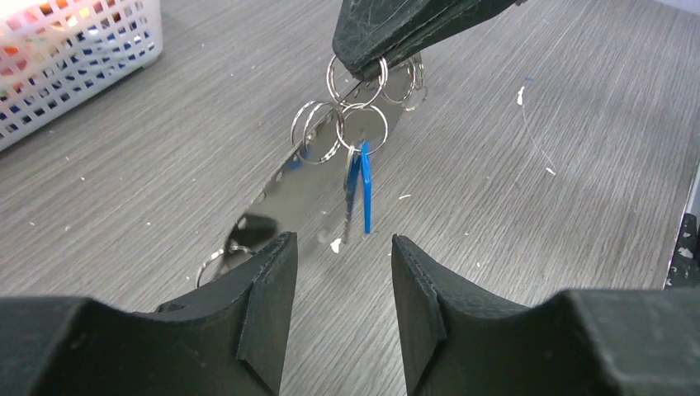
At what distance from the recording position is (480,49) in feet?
1.217

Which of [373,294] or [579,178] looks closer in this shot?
[373,294]

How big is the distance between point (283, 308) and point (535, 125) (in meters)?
0.288

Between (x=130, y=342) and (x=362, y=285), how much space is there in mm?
193

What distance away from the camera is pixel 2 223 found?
24.1 centimetres

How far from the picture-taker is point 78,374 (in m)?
0.034

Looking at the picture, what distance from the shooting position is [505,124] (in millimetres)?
312

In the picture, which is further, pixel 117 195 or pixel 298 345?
pixel 117 195

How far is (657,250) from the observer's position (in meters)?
0.250

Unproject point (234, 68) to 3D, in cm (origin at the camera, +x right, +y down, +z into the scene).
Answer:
(-11.0, -12.7, 33.9)

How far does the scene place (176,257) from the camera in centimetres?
23.3

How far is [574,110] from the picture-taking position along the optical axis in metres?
0.326

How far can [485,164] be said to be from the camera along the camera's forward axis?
286mm

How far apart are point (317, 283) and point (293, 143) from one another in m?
0.121

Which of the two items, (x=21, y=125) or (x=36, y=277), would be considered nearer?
(x=36, y=277)

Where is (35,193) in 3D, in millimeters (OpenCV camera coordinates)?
(-227, -5, 255)

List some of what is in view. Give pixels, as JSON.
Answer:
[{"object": "keyring", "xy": [323, 134]}]

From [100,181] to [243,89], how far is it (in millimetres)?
138
